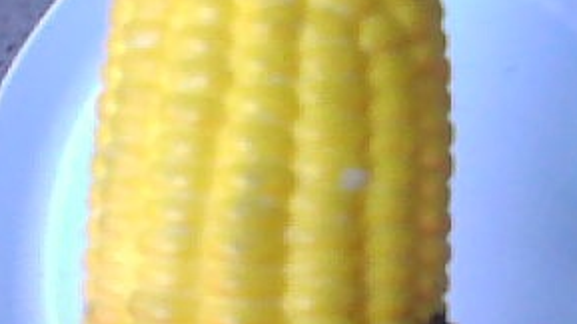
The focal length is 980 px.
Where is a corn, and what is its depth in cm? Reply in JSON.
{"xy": [266, 233], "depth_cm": 9.5}
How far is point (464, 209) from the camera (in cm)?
21.3
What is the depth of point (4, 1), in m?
0.28
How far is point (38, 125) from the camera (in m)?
0.25
